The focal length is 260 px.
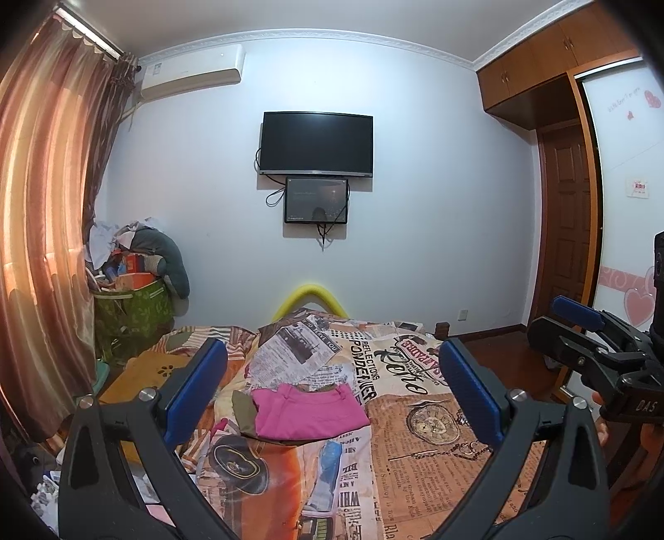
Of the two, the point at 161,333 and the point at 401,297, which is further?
the point at 401,297

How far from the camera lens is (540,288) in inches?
71.25

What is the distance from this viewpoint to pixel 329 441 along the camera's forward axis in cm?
46.1

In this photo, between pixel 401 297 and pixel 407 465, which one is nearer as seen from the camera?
pixel 407 465

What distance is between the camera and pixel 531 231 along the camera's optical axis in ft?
6.20

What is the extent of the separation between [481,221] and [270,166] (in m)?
1.64

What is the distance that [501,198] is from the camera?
5.861 feet

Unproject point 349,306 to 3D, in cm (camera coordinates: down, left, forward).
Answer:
(27.5, -11.2, 176.6)

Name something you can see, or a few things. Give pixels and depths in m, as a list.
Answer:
- yellow padded footboard (309, 299): 1.697 m
- olive garment (245, 411): 0.522 m

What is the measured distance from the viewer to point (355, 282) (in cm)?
174.1

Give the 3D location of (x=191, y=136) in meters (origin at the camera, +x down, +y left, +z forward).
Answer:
(-0.917, 1.000, 1.421)

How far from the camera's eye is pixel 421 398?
1.822 feet

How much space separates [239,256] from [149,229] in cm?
66.2

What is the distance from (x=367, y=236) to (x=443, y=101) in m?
1.30

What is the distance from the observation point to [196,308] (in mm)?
1627

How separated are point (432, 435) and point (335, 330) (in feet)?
1.81

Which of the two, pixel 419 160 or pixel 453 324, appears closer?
pixel 419 160

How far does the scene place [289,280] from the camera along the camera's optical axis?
1.68 m
